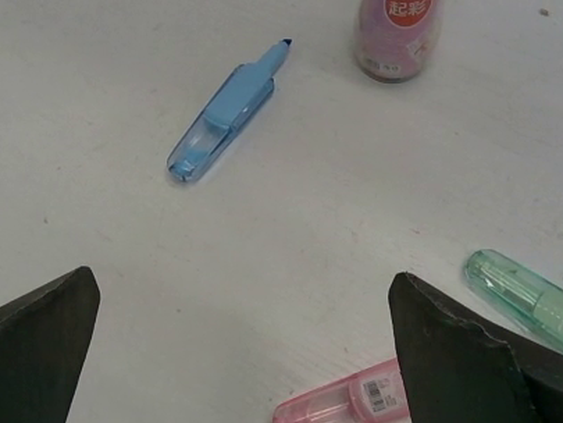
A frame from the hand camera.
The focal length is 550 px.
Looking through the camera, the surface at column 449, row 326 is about 4.1 inches away.
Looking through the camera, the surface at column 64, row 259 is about 11.6 inches away.
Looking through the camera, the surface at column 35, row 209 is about 12.2 inches away.
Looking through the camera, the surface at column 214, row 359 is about 10.6 inches away.
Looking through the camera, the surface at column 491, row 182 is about 12.0 inches away.
